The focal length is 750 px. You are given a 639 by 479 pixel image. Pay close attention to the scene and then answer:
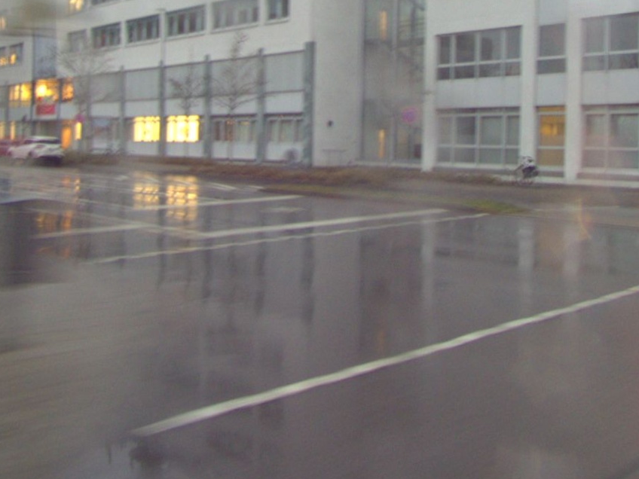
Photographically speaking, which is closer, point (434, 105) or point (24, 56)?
point (434, 105)

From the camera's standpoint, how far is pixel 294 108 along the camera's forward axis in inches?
1710

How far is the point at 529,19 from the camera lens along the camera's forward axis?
32754 millimetres

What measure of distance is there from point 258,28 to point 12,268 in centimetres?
3805

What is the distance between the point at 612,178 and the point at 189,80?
2376 cm

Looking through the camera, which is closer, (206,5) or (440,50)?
(440,50)

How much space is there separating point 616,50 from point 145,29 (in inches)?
1324

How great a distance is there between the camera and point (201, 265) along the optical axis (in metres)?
9.71

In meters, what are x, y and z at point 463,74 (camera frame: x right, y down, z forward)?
(6.86, -7.58, 35.70)

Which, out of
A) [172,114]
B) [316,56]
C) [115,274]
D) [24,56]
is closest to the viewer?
[115,274]

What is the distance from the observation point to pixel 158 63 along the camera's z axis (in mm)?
52446

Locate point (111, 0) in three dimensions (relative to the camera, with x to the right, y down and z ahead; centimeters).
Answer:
(-1651, -1820, 5677)

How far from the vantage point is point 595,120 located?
3204 centimetres

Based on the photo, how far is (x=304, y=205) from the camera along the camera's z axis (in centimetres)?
1860

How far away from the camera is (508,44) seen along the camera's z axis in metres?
33.8

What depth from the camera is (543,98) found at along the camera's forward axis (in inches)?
1294

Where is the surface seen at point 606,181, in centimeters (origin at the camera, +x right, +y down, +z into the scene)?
(1157, -234, 3122)

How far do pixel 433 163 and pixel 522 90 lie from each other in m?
5.57

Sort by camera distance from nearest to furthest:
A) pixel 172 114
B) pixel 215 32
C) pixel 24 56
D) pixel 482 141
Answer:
pixel 482 141 → pixel 215 32 → pixel 172 114 → pixel 24 56

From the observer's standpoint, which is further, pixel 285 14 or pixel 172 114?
pixel 172 114

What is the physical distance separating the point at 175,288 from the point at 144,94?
1399cm

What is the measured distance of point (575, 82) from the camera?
104ft

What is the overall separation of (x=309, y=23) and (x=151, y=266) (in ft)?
113
